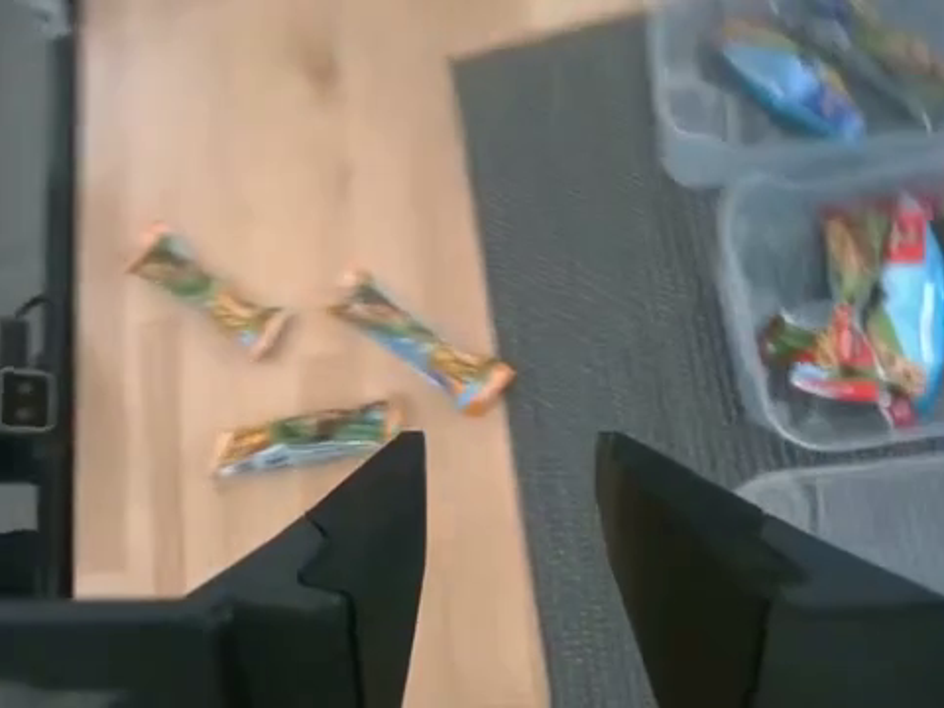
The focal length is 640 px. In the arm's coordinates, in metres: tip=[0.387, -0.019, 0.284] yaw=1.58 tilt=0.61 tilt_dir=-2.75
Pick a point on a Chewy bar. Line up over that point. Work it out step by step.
Chewy bar: pixel (168, 266)
Spot straight below the gripper: (591, 470)
Gap right in the picture ≈ -0.287 m
Gap up in the picture ≈ 0.143 m
Picture right, in the arm's axes = (cos(yaw), sin(yaw)) = (cos(1.58), sin(1.58)) = (-0.009, 1.000)
Picture up, in the arm's axes = (-sin(yaw), cos(yaw)) = (-1.000, -0.009)
Move = gap right × picture right + gap up × picture up = -0.287 × (-0.009, 1.000) + 0.143 × (-1.000, -0.009) = (-0.140, -0.288) m
Target = tip + move = (0.387, -0.019) + (-0.140, -0.288) = (0.247, -0.307) m
Distance to move = √((-0.140)² + (-0.288)²) = 0.320 m
Lined up before moving (within 0.02 m)? 0.320 ≥ 0.02, so no
